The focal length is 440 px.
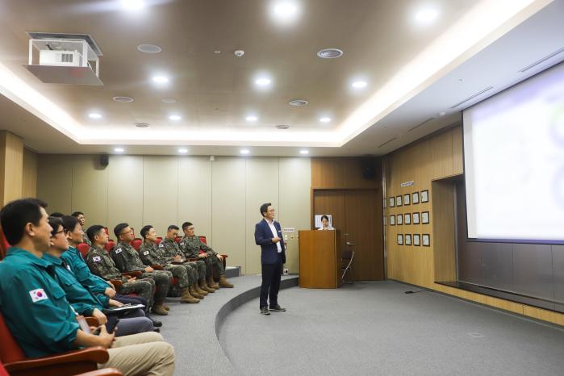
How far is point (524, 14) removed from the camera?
148 inches

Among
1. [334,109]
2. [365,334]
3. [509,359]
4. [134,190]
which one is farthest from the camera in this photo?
[134,190]

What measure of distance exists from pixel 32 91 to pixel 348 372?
590cm

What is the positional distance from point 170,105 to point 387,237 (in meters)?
5.94

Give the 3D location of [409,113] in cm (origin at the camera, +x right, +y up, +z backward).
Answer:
(193, 113, -666)

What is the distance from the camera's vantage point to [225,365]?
3232mm

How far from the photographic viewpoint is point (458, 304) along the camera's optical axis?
677 cm

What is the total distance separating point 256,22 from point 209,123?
14.6 ft

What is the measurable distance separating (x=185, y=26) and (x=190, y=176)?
6102 mm

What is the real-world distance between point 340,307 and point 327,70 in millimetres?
3459

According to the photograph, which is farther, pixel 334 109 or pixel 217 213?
pixel 217 213

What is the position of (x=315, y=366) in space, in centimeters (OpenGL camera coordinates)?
(28, -152, -374)

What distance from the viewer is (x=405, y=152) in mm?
9422

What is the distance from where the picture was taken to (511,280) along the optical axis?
21.5 ft

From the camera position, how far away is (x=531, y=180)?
497 cm

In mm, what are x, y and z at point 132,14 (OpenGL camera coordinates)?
(-1433, 1669, -4227)

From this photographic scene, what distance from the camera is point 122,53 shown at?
16.9 ft

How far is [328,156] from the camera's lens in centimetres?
1055

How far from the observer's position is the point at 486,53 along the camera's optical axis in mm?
4465

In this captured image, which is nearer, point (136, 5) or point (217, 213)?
point (136, 5)

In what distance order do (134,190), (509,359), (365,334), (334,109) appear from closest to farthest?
1. (509,359)
2. (365,334)
3. (334,109)
4. (134,190)

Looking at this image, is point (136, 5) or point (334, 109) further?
point (334, 109)

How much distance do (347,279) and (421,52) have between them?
6173mm
